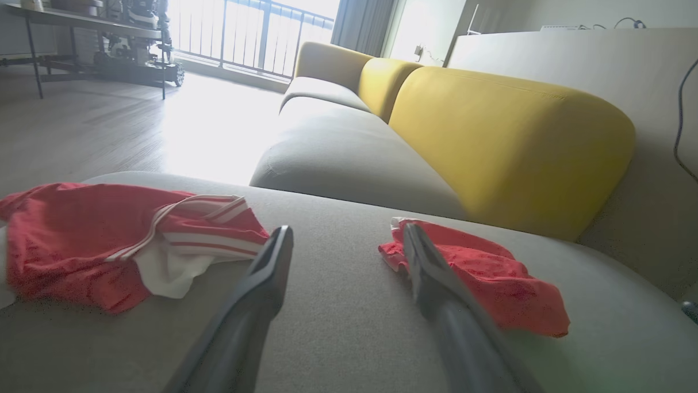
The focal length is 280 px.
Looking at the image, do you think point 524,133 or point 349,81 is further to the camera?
point 349,81

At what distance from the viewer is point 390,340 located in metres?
0.253

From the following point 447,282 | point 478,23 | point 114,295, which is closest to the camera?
point 447,282

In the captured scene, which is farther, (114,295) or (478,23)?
(478,23)

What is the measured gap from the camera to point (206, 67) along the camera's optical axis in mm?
3445

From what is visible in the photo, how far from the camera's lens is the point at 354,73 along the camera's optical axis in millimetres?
2739

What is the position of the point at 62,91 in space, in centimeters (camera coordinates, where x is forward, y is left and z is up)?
(173.6, 185.0, 68.2)

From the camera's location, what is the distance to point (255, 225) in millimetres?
310

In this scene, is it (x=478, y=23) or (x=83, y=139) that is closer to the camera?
(x=83, y=139)

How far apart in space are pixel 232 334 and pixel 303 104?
134.2 centimetres

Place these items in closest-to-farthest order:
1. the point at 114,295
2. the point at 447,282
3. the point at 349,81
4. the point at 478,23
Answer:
1. the point at 447,282
2. the point at 114,295
3. the point at 478,23
4. the point at 349,81

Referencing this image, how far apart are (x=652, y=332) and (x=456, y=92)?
0.871m

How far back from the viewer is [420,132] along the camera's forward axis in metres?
1.230

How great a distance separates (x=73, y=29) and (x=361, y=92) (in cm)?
232.8

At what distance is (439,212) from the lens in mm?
739

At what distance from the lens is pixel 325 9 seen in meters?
3.503

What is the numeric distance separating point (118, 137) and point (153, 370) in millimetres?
1601

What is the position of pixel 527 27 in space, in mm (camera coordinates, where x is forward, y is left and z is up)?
(1526, -968, 919)

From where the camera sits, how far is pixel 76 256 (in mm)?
225

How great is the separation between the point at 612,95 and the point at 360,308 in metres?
0.973

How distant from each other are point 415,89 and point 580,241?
3.101 ft

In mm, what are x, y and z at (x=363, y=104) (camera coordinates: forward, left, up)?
(1908, -94, 614)

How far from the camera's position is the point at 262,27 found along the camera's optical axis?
11.507ft
